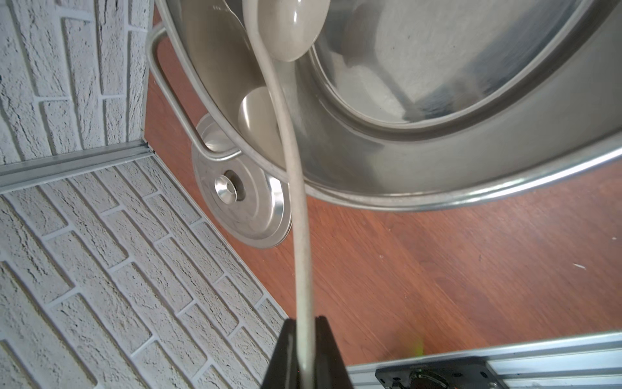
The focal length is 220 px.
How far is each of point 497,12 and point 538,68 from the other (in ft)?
0.172

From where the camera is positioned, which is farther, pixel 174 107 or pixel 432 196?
pixel 174 107

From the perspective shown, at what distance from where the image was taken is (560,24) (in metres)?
0.159

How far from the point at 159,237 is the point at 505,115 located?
24.97 inches

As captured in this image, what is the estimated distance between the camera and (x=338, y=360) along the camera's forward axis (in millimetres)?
68

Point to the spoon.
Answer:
(302, 236)

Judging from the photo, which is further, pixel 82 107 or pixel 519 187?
pixel 82 107

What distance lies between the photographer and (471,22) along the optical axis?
182 millimetres

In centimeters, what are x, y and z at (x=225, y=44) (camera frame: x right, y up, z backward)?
(-6.0, 10.7, -16.1)

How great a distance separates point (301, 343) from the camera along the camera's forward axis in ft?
0.232

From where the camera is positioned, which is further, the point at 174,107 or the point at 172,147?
the point at 172,147

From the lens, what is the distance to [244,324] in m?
0.527

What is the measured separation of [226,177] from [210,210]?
0.150 metres

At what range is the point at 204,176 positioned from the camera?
0.455 meters

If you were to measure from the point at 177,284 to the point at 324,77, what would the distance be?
499mm

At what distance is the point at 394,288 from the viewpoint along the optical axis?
0.333m

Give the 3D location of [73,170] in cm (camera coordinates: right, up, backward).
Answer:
(-51.6, 6.1, -48.2)

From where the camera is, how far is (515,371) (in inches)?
10.98
